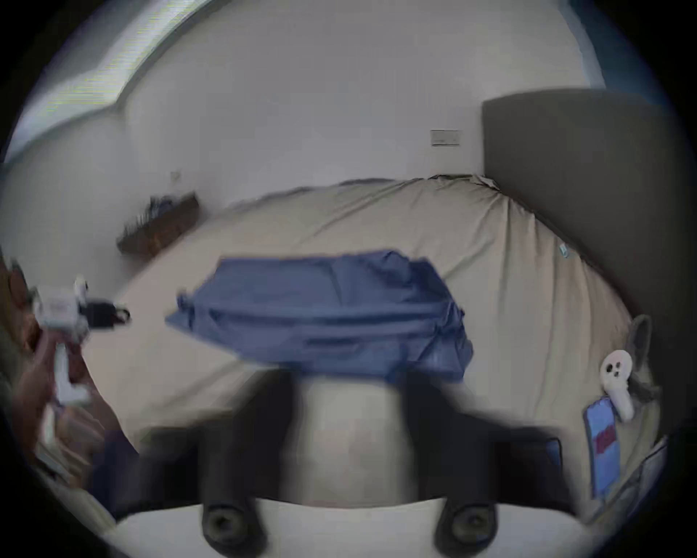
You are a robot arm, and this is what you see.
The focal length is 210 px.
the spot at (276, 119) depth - 1017 mm
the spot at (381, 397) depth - 240 mm
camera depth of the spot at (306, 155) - 1167 mm
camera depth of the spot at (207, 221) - 1240 mm
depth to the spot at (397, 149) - 1063 mm
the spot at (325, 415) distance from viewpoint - 230 mm
